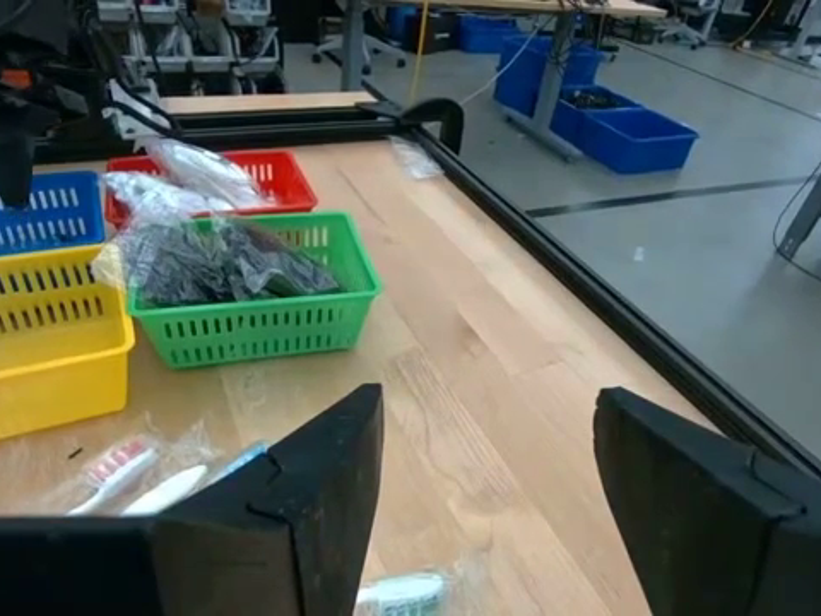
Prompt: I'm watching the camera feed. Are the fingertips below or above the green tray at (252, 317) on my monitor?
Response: below

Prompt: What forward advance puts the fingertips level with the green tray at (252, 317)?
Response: approximately 22.2 cm

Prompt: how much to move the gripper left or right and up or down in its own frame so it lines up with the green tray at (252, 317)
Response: 12.3 cm to the left and 6.7 cm down

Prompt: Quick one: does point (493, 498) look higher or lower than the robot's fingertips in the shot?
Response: lower

